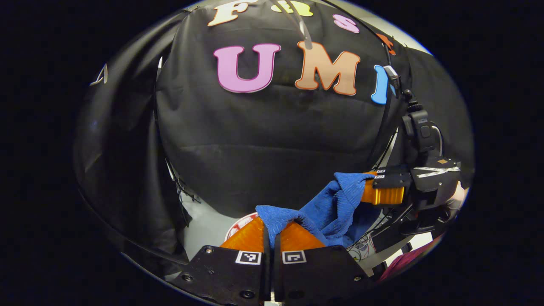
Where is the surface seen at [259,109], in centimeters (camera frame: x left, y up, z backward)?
(5.4, 21.7, -54.7)

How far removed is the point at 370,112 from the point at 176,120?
3.409 feet

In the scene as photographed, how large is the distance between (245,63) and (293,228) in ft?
2.08

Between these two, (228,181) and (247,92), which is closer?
(247,92)

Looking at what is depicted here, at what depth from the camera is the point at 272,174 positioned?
2.232 feet

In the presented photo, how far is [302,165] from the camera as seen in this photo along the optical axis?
68.2 centimetres

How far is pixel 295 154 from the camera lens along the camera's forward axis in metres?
0.65

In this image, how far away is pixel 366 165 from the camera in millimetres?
683

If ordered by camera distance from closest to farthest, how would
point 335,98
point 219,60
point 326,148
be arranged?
1. point 219,60
2. point 335,98
3. point 326,148

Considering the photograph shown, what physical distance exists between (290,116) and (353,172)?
1.729ft

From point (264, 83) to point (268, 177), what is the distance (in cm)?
50.3

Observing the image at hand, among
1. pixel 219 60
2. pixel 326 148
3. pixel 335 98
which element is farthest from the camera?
pixel 326 148

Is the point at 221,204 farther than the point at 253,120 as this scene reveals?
Yes

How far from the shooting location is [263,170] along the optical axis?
0.66 metres

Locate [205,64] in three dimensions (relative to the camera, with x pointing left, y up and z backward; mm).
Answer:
(306, 466, -433)

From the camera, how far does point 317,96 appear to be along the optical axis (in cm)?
52.3

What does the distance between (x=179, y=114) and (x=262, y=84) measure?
426 millimetres

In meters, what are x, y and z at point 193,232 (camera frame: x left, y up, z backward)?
(0.408, -0.454, -0.507)

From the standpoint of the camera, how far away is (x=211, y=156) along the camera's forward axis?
0.59 metres

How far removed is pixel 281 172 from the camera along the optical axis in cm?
68.3

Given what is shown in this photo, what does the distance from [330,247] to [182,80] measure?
0.77 metres

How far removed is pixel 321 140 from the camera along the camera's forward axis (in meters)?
0.63

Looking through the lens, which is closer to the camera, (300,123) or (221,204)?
(300,123)
